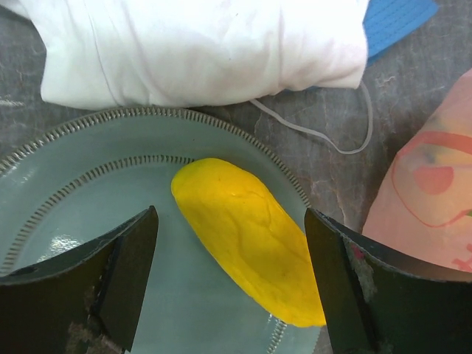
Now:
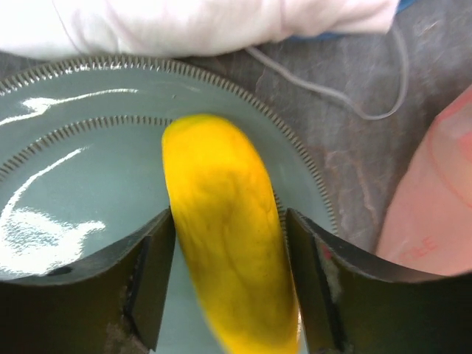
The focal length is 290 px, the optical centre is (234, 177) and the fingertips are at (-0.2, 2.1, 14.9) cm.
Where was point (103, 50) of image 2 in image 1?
[137, 103]
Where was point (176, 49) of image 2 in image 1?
[195, 100]
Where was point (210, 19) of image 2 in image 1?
[224, 79]
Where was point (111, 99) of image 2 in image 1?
[142, 142]
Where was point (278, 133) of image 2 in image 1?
[275, 167]
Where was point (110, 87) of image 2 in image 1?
[141, 132]
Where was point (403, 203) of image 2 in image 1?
[374, 223]
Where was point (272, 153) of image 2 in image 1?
[270, 183]
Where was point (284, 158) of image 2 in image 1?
[280, 188]
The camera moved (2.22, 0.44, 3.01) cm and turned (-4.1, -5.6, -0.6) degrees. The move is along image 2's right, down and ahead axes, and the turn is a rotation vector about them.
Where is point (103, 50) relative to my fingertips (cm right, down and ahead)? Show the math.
Same point in image 1: (137, 103)
Lens distortion: small
With the camera's turn undone = (137, 103) rotated by (4.1, 5.6, 0.6) degrees = (167, 82)
Disparity in x = 167 − 103 = 64 px
Pixels from centre = 167 − 234 = -67 px
Depth = (focal length × move right − pixels from centre × move ahead) / disparity = (290 × 2.22 − (-67) × 3.01) / 64 = (643.8 − (-201.67)) / 64 = 845.47 / 64 = 13.2 cm
Right of the camera ≈ -6.1 cm
Down from the camera ≈ -5.9 cm
From the fingertips = (right, down, depth) − fingertips = (-6.1, -5.9, 13.2) − (-0.2, 2.1, 14.9) = (-5.9, -8.0, -1.7) cm
Between the fingers? no
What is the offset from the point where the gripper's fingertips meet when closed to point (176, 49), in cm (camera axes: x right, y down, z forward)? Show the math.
Same point in image 1: (195, 100)
Lens distortion: small
With the camera's turn undone = (195, 100) rotated by (4.1, 5.6, 0.6) degrees = (224, 78)
Disparity in x = 224 − 176 = 48 px
Pixels from centre = 224 − 234 = -10 px
Depth = (focal length × move right − pixels from centre × move ahead) / disparity = (290 × 2.22 − (-10) × 3.01) / 48 = (643.8 − (-30.1)) / 48 = 673.9 / 48 = 14.0 cm
Right of the camera = (x − centre x) × depth / focal length = (176 − 234) × 14.0 / 290 = -2.8 cm
Down from the camera = (y − centre y) × depth / focal length = (49 − 177) × 14.0 / 290 = -6.2 cm
From the fingertips = (right, down, depth) − fingertips = (-2.8, -6.2, 14.0) − (-0.2, 2.1, 14.9) = (-2.6, -8.3, -0.9) cm
Between the fingers? no
